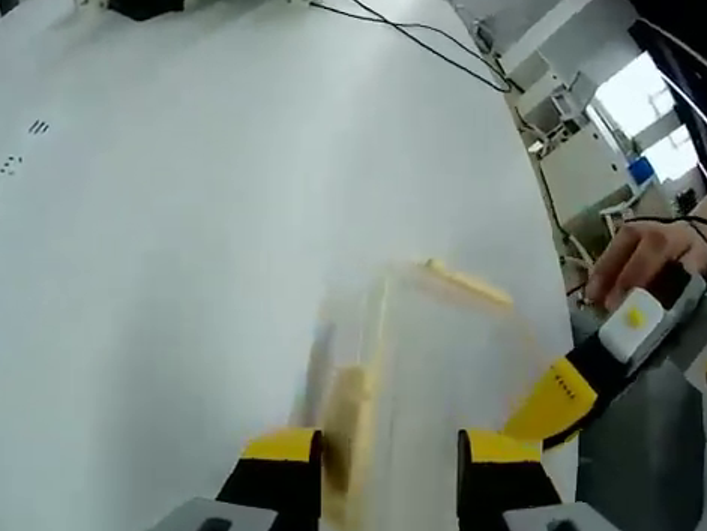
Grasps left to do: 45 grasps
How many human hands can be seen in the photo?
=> One
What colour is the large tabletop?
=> The large tabletop is white.
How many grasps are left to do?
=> There are 45 grasps left to do.
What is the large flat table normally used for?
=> A table is normally used for putting things on and working at.
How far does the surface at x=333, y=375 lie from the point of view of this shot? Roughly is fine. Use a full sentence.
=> The distance between the lens and the surface at x=333, y=375 is 18 centimeters.
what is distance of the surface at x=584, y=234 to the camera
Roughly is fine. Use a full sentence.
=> From where the picture was taken, the surface at x=584, y=234 is about 201 centimeters away.
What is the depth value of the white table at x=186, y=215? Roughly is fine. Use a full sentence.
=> The distance between the lens and the white table at x=186, y=215 is 18 centimeters.
